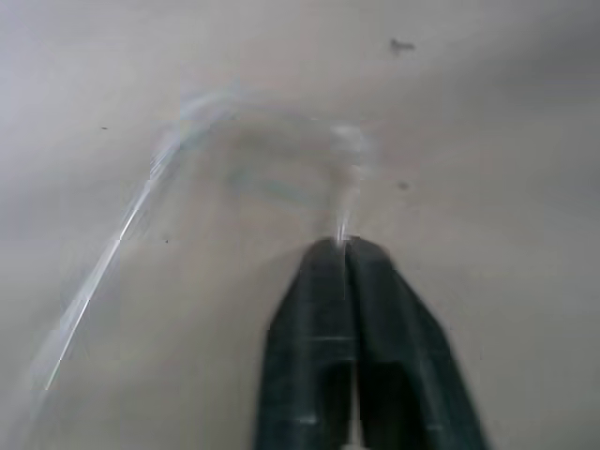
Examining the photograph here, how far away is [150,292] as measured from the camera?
0.103 metres

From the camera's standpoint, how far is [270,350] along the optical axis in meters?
0.062

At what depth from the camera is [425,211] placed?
10.1 centimetres

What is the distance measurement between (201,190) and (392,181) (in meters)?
0.056

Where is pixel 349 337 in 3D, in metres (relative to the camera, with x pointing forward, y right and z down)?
(0.061, 0.008, 0.018)

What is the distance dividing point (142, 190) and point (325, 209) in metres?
0.056

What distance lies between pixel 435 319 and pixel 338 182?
0.051 m

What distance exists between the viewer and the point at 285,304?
0.071 m

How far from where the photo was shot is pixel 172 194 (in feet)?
0.364

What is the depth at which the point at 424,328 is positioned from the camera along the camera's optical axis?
0.063 meters

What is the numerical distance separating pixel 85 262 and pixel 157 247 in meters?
0.021

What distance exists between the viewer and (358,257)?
78 millimetres

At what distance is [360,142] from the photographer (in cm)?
11.0

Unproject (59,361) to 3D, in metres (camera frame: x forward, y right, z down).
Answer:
(0.097, -0.064, 0.036)

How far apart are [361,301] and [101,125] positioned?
4.16 inches

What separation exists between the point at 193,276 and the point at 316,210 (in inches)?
1.55

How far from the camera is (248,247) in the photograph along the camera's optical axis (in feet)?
0.345

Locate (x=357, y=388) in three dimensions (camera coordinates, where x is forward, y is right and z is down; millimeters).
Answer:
(64, 10, 28)
